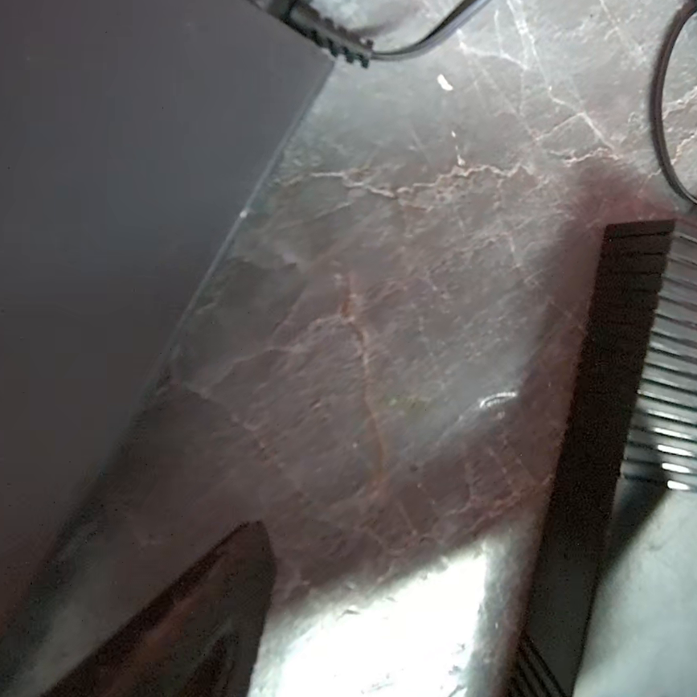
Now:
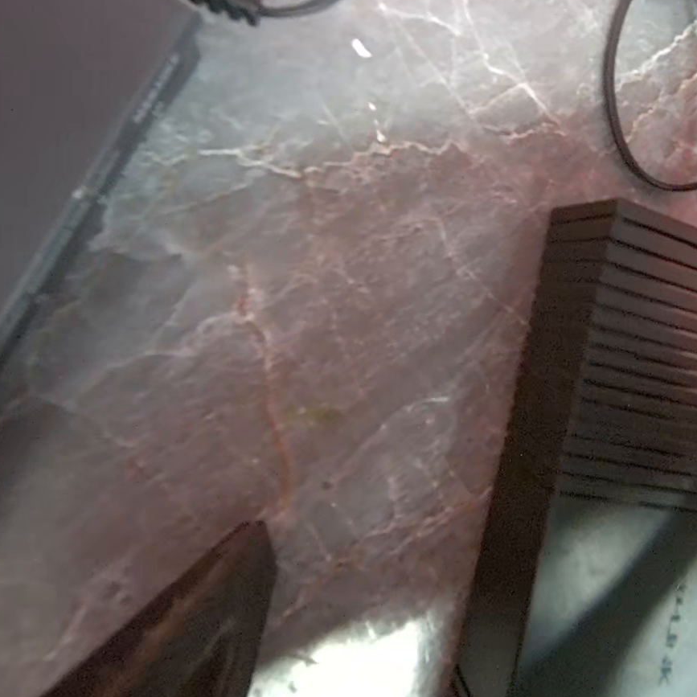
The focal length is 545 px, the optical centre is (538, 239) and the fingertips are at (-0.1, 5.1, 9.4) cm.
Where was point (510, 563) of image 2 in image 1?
[574, 545]
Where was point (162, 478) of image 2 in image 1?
[279, 458]
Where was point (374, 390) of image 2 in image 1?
[453, 385]
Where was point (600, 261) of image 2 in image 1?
[658, 276]
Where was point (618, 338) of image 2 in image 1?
[673, 343]
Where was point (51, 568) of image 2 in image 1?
[188, 533]
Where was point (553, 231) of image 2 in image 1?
[607, 245]
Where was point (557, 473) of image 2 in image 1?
[620, 464]
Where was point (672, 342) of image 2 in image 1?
out of view
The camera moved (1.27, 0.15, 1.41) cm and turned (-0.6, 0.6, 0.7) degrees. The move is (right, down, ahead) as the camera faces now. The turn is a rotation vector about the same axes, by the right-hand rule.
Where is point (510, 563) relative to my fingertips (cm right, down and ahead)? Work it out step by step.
Match in image 1: (574, 545)
Lens distortion: small
Without the rotation = (574, 545) rotated by (0.6, -0.6, -0.7) degrees = (572, 537)
Disparity in x = 572 − 510 = 62 px
Pixels from centre = 572 − 538 = 34 px
Depth = (focal length × move right − pixels from centre × move ahead) / disparity = (545 × 1.27 − 34 × 1.41) / 62 = (692.15 − 47.94) / 62 = 644.21 / 62 = 10.4 cm
Right of the camera ≈ -0.5 cm
Down from the camera ≈ 5.8 cm
Offset = (right, down, depth) − fingertips = (-0.5, 5.8, 10.4) − (-0.1, 5.1, 9.4) = (-0.4, 0.7, 1.0) cm
Between the fingers? maybe
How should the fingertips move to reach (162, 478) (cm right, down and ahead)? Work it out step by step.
Match in image 1: (279, 458)
Lens distortion: small
Without the rotation = (279, 458) rotated by (0.6, -0.6, -0.7) degrees = (276, 456)
Disparity in x = 276 − 162 = 114 px
Pixels from centre = 276 − 538 = -262 px
Depth = (focal length × move right − pixels from centre × move ahead) / disparity = (545 × 1.27 − (-262) × 1.41) / 114 = (692.15 − (-369.42)) / 114 = 1061.57 / 114 = 9.3 cm
Right of the camera ≈ -6.4 cm
Down from the camera ≈ 3.8 cm
Offset = (right, down, depth) − fingertips = (-6.4, 3.8, 9.3) − (-0.1, 5.1, 9.4) = (-6.3, -1.3, -0.1) cm
Between the fingers? no
